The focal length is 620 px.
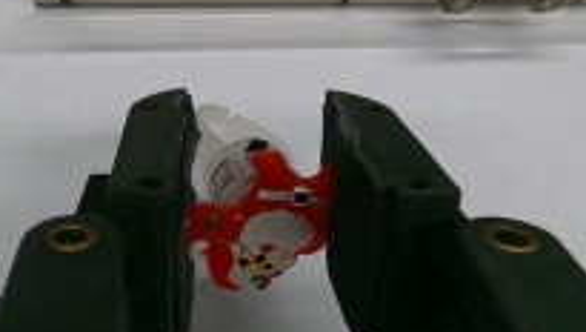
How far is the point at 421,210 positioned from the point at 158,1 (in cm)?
9.8

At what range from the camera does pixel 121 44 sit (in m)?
0.14

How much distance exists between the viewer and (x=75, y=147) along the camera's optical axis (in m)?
0.13

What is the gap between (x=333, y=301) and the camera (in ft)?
0.42

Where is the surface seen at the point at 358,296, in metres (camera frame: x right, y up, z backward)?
(0.009, -0.018, -0.088)

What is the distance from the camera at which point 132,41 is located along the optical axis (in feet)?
0.48

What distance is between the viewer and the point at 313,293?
12.7cm

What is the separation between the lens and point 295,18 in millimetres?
161

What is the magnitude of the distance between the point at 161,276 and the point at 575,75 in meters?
0.14

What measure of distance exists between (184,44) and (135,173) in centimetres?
7.7

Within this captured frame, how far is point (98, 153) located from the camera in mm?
129

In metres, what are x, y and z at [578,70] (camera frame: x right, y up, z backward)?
(0.076, 0.026, -0.177)

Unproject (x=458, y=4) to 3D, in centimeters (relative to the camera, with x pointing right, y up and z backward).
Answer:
(4.0, 4.0, -15.6)

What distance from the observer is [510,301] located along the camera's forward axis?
0.07 m

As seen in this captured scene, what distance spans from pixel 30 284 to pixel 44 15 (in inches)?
3.93

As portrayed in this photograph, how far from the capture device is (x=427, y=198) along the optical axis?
7.9 centimetres

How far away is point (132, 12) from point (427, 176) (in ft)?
0.31

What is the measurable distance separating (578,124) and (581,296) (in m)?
0.11
